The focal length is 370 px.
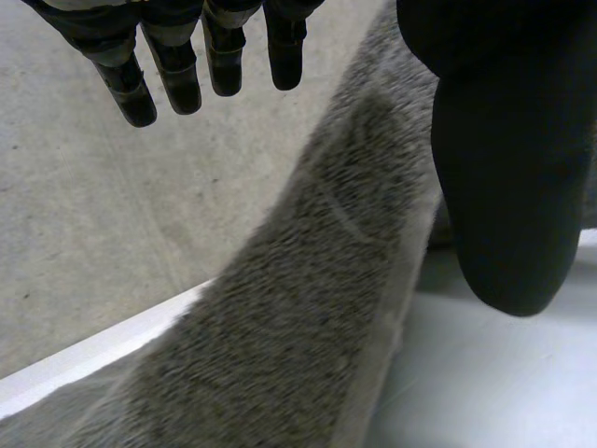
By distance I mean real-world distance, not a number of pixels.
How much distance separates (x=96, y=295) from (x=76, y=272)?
0.160 feet

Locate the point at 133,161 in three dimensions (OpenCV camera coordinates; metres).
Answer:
(-0.287, -0.115, 0.632)

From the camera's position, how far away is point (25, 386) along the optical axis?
49.1 cm

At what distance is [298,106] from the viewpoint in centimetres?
77.7

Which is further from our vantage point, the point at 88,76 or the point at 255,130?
the point at 255,130

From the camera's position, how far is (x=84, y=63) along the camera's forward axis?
1.978ft

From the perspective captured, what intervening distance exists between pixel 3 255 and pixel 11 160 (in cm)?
14.6

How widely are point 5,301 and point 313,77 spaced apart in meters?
0.691

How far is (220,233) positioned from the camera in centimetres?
69.4

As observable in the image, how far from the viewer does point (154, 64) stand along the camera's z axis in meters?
0.651

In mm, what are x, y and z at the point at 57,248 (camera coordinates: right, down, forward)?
(-385, 34, 577)

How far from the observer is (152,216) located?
0.642m

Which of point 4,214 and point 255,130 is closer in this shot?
point 4,214

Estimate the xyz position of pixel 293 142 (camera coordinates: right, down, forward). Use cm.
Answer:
(-1.3, -17.8, 76.9)

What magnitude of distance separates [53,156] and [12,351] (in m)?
0.305

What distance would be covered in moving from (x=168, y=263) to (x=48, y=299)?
187 mm

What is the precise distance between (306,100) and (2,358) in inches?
27.54

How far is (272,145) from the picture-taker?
74.8 cm

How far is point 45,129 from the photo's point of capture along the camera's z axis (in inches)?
22.67

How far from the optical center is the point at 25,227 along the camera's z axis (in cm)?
56.0
